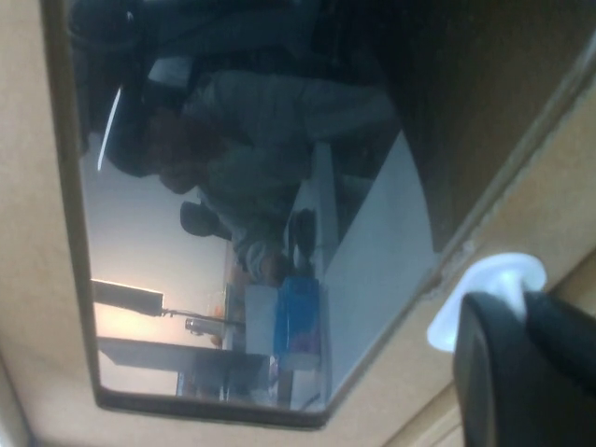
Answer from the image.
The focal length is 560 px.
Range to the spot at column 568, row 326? 3.8 inches.
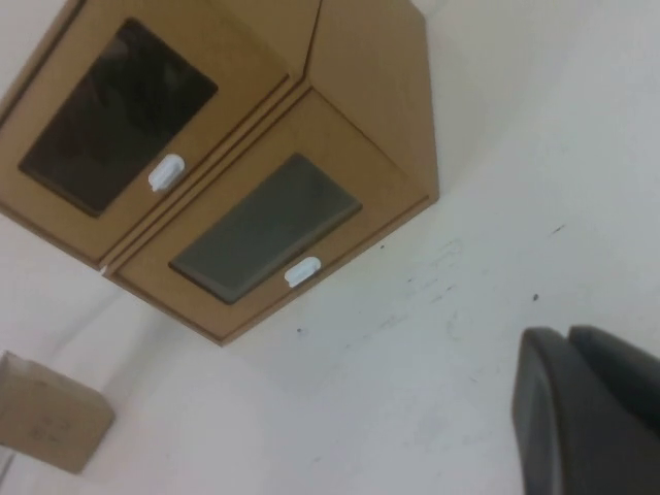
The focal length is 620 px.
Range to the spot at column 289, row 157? 18.9 inches.
